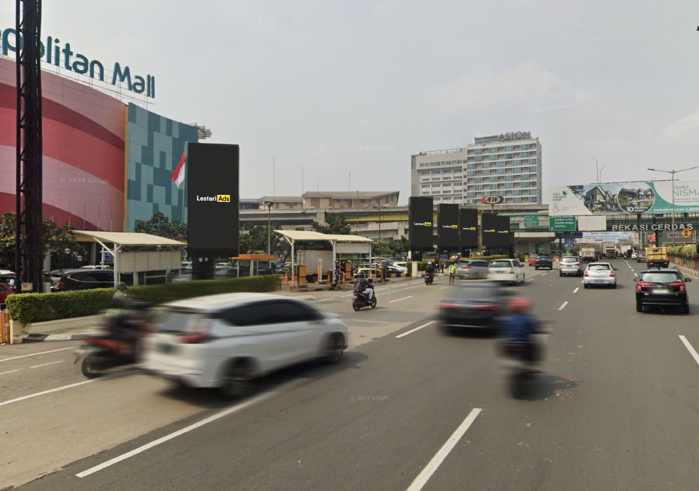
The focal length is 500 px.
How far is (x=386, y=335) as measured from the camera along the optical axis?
14.0 meters

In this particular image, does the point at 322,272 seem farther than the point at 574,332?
Yes

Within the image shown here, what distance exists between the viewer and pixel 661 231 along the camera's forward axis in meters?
79.1

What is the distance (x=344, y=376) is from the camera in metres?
9.18

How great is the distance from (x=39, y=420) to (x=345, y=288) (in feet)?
90.1

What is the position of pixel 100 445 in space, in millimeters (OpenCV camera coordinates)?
(-3017, 2431, 6098)

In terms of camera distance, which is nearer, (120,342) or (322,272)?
(120,342)

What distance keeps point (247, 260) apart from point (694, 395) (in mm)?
34298

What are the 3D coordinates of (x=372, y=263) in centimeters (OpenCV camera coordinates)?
(257, 199, 5628)

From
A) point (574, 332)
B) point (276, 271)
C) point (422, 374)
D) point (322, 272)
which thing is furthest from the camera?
point (276, 271)

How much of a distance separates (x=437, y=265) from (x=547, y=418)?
4896cm

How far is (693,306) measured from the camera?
1961 centimetres

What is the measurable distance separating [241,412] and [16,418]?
3.33 metres

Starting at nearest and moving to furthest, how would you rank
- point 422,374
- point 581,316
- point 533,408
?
point 533,408 < point 422,374 < point 581,316

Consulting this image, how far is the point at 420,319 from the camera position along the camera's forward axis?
1748cm

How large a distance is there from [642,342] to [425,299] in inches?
528

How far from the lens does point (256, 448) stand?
583 cm

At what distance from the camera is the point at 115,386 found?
9.02 m

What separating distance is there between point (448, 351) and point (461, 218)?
52524mm

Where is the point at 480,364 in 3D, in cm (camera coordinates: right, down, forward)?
(264, 239, 1012)

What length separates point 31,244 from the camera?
17.8 metres

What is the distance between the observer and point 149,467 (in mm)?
5371
